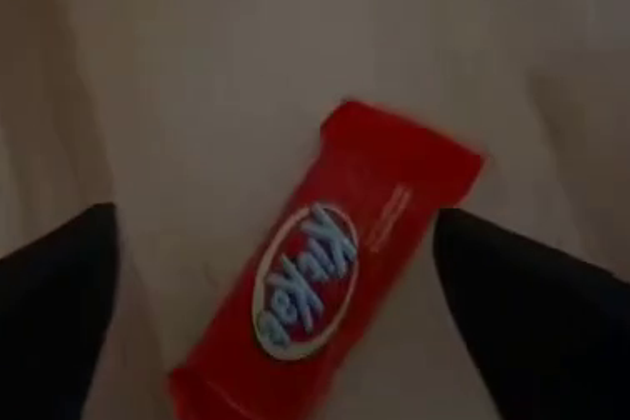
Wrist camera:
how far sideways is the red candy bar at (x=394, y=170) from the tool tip 25 millimeters to the right
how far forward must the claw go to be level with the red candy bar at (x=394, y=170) Around 21 millimeters
